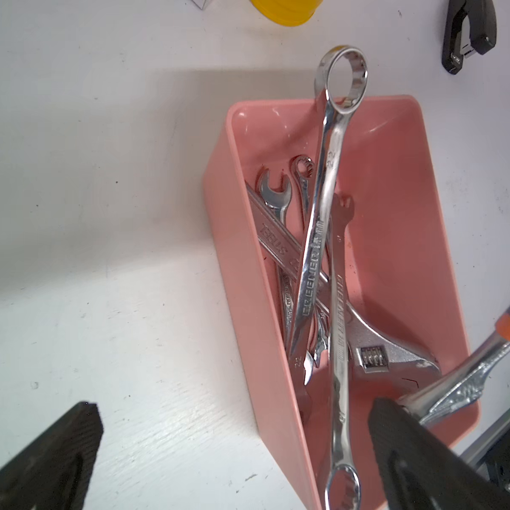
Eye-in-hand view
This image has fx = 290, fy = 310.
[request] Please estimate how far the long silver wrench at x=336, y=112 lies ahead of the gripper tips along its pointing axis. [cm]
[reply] 13.2 centimetres
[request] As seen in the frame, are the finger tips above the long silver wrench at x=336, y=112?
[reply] No
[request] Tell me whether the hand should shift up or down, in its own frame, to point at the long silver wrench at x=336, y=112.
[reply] Up
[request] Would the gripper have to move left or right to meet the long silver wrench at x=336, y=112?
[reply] Right
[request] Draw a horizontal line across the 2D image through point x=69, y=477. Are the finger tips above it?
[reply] Yes
